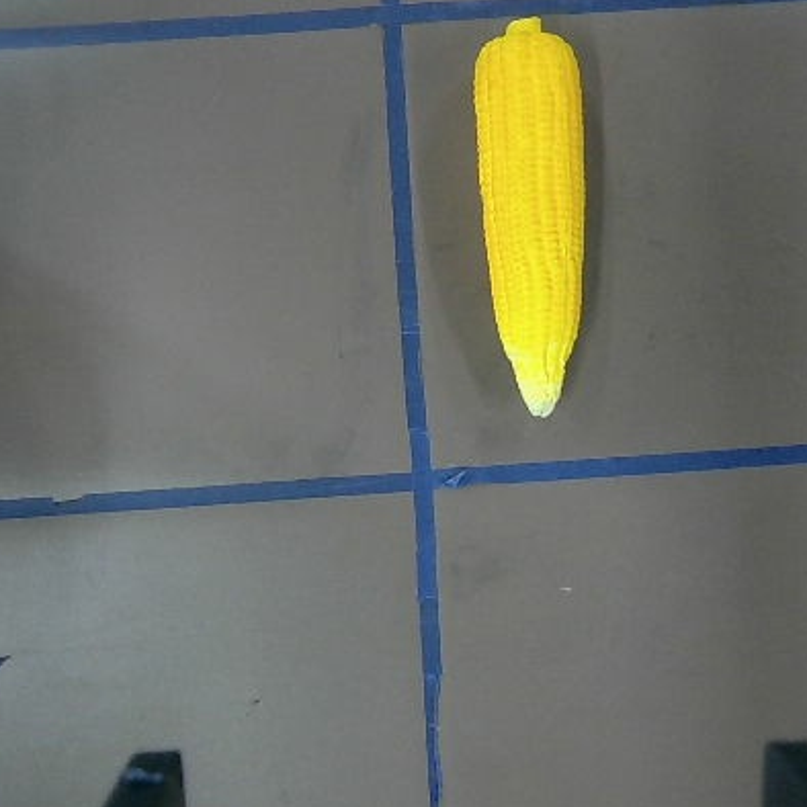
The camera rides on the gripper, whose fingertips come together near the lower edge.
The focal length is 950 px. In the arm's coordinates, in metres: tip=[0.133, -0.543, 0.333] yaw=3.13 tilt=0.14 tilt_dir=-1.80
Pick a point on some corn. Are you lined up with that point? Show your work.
Corn: at (527, 74)
Spot straight below the gripper: (410, 557)
Error right in the image ≈ 0.058 m
Error up in the image ≈ 0.228 m
Image right, in the arm's axes = (cos(yaw), sin(yaw)) = (cos(3.13), sin(3.13)) = (-1.000, 0.012)
Image up, in the arm's axes = (-sin(yaw), cos(yaw)) = (-0.012, -1.000)
Move = error right · image right + error up · image up = 0.058 · (-1.000, 0.012) + 0.228 · (-0.012, -1.000) = (-0.061, -0.227) m
New position = tip + move = (0.133, -0.543) + (-0.061, -0.227) = (0.072, -0.770) m
Length of the move = √((-0.061)² + (-0.227)²) = 0.235 m
Lined up (within 0.02 m)? 0.235 ≥ 0.02, so no
